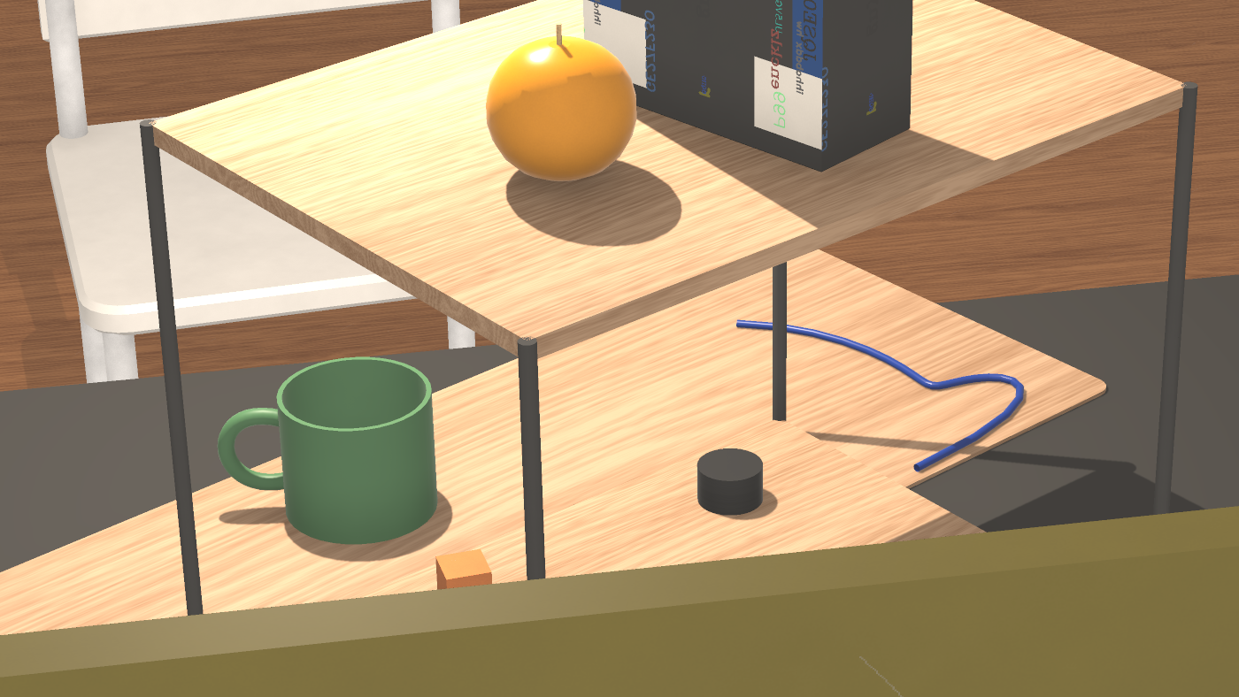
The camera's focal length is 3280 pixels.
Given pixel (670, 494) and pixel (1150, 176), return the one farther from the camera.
Pixel (1150, 176).
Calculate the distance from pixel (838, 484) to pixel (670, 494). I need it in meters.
0.10 m.
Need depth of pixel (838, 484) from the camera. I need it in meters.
1.92 m.
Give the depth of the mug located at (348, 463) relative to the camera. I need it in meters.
1.87 m.
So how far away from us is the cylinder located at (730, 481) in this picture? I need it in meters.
1.88 m.
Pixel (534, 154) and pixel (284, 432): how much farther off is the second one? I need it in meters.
0.37 m.
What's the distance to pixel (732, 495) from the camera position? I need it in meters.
1.89 m.
